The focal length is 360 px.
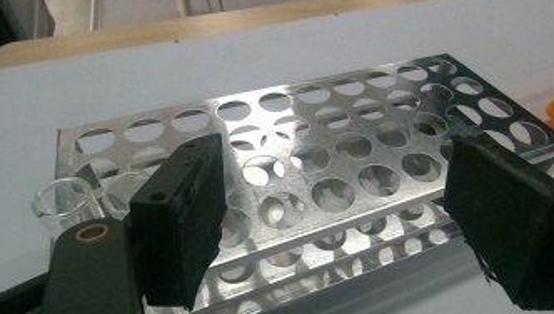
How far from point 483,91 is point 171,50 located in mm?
306

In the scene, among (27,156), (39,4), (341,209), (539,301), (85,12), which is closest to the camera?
(539,301)

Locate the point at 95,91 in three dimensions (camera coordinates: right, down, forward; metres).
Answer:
(-0.165, -0.060, 0.339)

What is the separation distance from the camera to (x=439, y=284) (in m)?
0.20

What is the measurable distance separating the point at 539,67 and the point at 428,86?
244mm

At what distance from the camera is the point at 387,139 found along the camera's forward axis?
0.593ft

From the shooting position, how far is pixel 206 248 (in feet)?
0.29

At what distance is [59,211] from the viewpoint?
0.498ft

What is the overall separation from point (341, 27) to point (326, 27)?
0.02 meters

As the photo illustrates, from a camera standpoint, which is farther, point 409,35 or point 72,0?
point 72,0

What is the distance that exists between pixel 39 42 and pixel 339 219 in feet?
1.51

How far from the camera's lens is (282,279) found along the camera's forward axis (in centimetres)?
16.4

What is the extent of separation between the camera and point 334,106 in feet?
0.66

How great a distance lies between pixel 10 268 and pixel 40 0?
1.91 m

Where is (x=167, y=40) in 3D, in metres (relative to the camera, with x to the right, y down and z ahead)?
(-0.132, -0.141, 0.448)

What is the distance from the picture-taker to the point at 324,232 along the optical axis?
149 mm

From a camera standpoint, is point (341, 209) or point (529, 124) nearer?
point (341, 209)

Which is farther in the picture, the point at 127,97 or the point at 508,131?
the point at 127,97

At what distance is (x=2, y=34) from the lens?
1.22 metres

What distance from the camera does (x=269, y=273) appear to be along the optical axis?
0.532 feet

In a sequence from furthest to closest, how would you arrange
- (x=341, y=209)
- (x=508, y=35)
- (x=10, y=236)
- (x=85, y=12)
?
(x=85, y=12) → (x=508, y=35) → (x=10, y=236) → (x=341, y=209)

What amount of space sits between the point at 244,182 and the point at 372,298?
0.334ft

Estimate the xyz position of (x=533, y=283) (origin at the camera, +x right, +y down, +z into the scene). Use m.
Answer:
(0.052, 0.025, 0.070)
